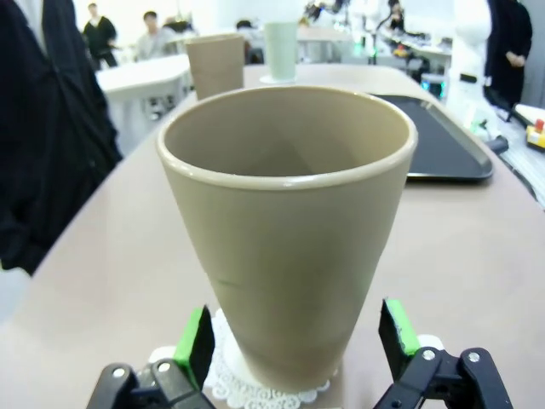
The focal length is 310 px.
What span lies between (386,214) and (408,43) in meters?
2.606

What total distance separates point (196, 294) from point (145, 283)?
0.167ft

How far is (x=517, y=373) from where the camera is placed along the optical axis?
0.150 meters

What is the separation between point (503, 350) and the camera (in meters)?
0.168

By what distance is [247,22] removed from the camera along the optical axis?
9.148 ft

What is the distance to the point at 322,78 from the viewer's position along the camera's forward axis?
0.773 m

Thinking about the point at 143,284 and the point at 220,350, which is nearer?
the point at 220,350

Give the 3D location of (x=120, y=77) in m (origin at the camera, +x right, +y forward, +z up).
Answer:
(-0.698, 1.224, 0.611)

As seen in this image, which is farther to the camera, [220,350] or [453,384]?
[220,350]

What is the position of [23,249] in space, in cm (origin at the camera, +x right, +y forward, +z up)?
(-45.5, 43.6, -7.1)

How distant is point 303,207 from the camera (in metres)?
0.072

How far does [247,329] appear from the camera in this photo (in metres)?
0.119

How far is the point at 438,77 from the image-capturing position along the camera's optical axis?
2.654 m

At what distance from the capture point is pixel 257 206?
0.073m

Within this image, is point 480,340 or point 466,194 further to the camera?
point 466,194

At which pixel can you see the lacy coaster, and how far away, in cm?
(255,388), 17.6 cm

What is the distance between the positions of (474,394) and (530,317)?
0.647ft

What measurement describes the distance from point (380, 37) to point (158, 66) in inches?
72.05
